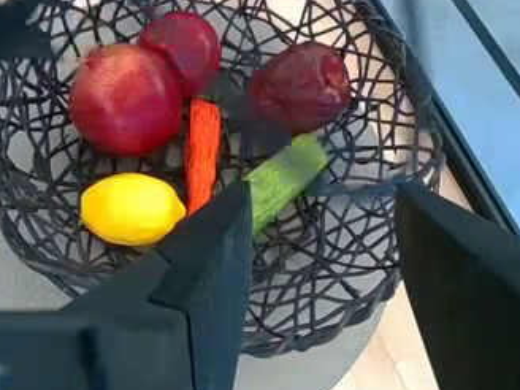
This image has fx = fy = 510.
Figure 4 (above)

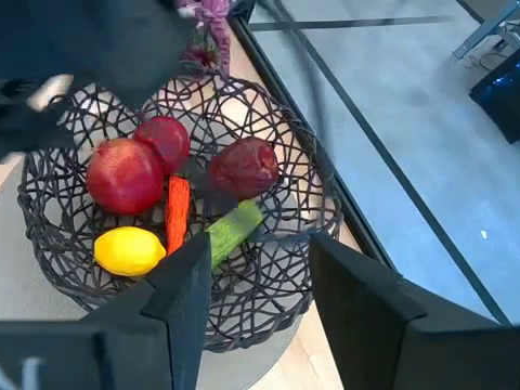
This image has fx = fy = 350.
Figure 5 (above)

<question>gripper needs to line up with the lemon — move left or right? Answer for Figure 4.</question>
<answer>Left</answer>
